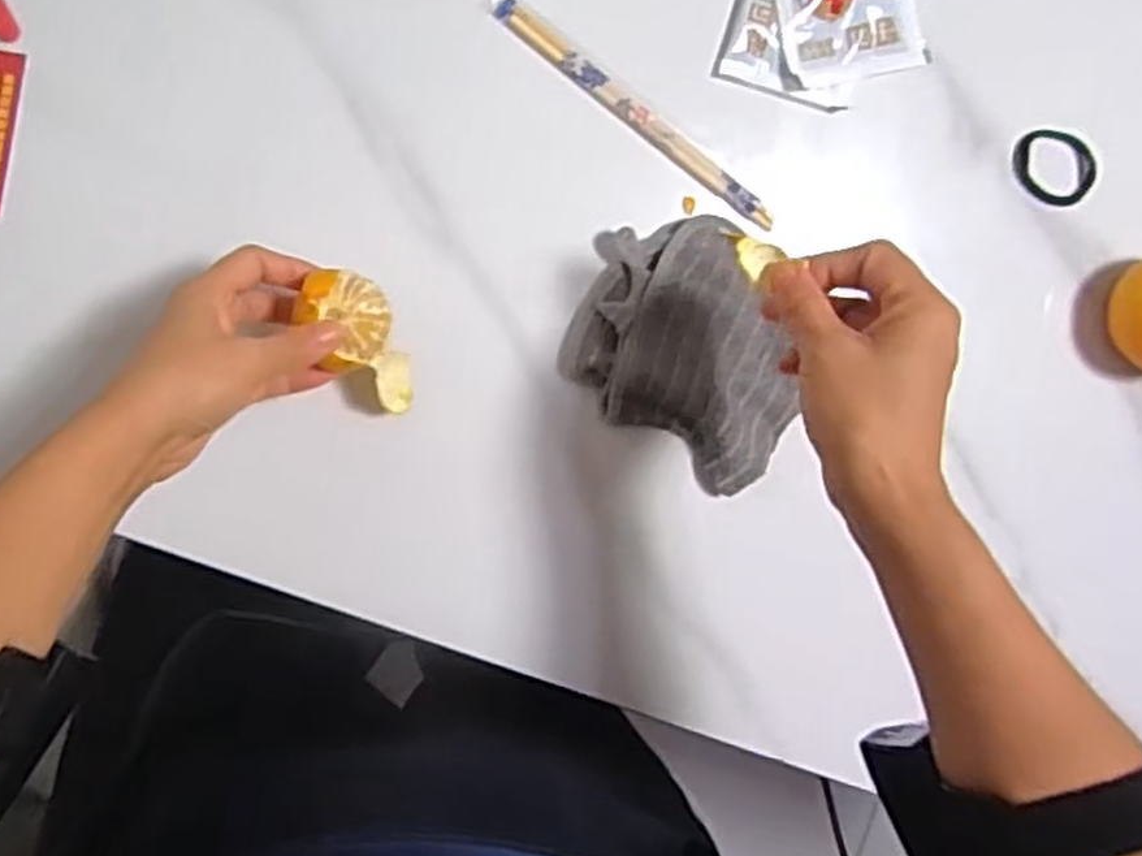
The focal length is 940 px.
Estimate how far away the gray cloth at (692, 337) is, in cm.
52.6
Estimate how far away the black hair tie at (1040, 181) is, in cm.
55.9
